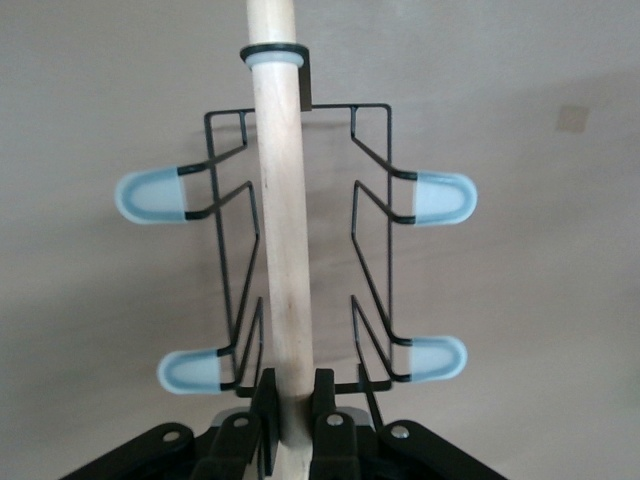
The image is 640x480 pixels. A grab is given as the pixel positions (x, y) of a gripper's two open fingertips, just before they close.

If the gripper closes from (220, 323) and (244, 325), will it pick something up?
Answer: Yes

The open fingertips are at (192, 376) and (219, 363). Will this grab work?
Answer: No

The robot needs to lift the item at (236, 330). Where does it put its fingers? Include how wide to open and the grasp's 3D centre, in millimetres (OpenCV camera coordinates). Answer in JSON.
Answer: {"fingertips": [[218, 324], [244, 324]], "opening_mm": 24, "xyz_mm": [-86, 75, 366]}

